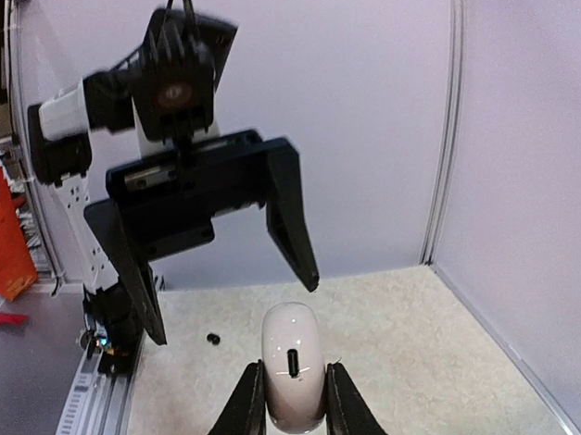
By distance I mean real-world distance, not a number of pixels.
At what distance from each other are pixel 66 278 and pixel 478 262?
41.13 inches

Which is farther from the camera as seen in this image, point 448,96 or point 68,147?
point 448,96

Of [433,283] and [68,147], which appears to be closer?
[68,147]

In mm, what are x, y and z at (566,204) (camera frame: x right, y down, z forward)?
(474, -22, 398)

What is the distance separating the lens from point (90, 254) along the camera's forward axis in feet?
1.44

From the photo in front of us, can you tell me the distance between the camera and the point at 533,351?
458 mm

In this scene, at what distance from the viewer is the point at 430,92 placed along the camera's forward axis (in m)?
0.66

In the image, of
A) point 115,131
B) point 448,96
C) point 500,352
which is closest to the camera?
point 115,131

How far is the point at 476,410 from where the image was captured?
39.6 cm

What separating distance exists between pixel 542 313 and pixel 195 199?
0.62 meters

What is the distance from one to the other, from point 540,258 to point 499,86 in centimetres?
35.8

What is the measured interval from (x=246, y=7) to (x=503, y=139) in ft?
1.93

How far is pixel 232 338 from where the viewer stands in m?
0.58

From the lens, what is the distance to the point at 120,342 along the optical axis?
0.50 metres

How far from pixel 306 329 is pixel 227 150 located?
12.2cm

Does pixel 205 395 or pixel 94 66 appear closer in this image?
pixel 205 395

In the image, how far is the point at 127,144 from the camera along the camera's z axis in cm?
60.9

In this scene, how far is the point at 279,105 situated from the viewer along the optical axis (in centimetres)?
62.7

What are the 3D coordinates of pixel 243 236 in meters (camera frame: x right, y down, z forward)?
(-0.111, 0.045, 0.737)

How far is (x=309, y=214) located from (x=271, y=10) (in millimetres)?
463

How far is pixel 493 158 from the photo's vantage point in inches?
22.77

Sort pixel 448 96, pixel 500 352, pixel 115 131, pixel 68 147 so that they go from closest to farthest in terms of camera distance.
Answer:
pixel 115 131 → pixel 68 147 → pixel 500 352 → pixel 448 96

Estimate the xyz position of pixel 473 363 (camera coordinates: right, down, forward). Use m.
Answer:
(0.348, 0.280, 0.491)
